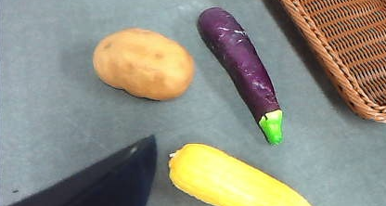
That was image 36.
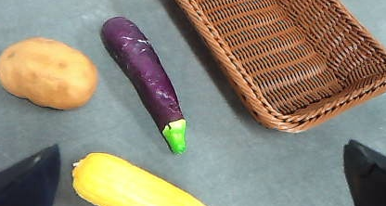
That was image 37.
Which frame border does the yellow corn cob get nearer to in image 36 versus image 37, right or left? right
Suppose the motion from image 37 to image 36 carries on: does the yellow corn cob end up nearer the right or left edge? right
